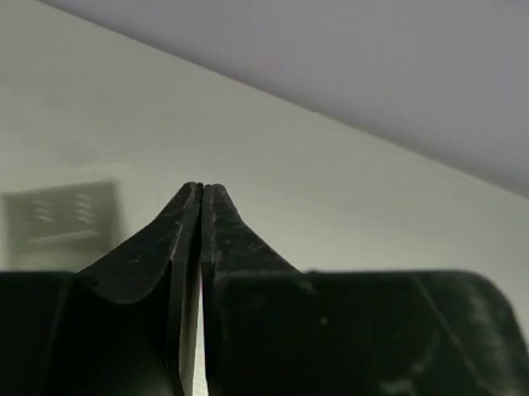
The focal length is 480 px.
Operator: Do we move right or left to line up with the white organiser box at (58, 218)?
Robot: It's left for the white organiser box at (58, 218).
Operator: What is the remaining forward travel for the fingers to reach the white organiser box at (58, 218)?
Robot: Looks like 3.8 inches.
